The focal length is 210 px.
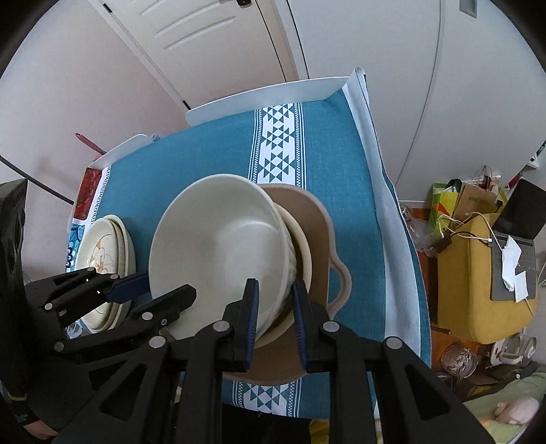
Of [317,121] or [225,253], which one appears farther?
[317,121]

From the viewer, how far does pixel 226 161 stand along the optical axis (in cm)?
27.1

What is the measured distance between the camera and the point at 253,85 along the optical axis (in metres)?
1.136

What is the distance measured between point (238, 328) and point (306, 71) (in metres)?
0.503

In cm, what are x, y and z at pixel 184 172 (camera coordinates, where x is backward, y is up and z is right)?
(-28.9, 8.7, -13.6)

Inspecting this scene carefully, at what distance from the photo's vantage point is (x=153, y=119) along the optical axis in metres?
1.083

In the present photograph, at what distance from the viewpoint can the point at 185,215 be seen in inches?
5.75

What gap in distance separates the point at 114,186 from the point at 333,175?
43.8 centimetres

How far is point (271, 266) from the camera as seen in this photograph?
0.477 ft

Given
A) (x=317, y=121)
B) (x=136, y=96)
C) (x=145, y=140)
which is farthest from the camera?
(x=136, y=96)

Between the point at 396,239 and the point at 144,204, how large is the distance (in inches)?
13.78

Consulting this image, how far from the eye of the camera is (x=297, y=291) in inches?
4.03

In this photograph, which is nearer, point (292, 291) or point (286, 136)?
point (292, 291)

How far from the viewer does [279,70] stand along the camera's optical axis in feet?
3.314

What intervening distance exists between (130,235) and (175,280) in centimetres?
22.3

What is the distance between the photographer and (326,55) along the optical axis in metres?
0.326

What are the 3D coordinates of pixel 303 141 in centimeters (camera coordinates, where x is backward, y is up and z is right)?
(-24.3, 11.0, 3.7)

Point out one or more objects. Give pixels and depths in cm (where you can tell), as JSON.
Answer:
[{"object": "laptop", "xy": [498, 282]}, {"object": "tan handled dish", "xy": [317, 222]}, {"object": "smaller cream bowl", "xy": [303, 246], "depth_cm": 13.6}]
